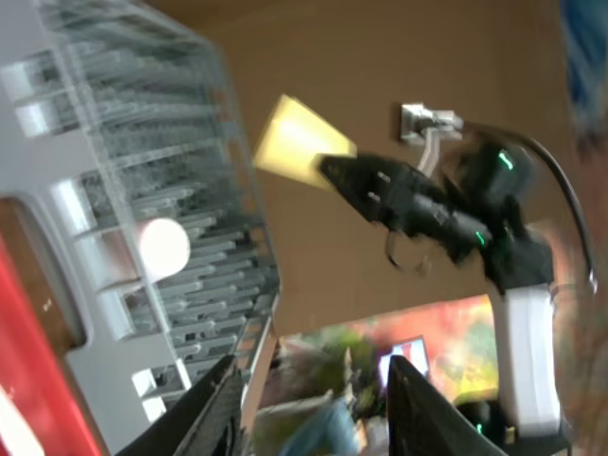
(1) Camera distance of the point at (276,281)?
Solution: around 84.2 cm
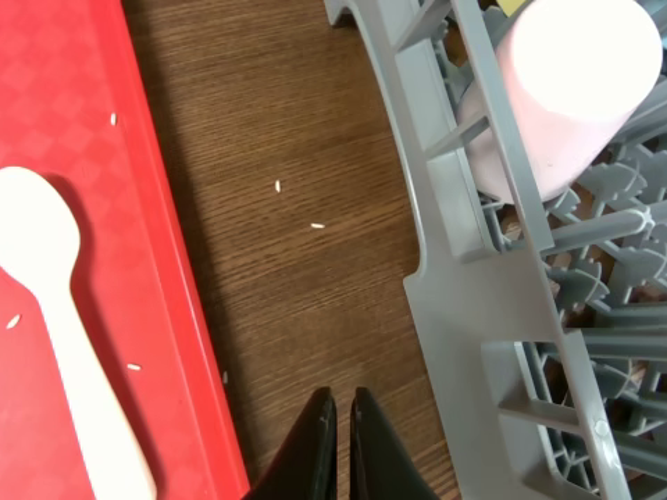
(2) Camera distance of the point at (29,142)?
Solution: around 21.3 cm
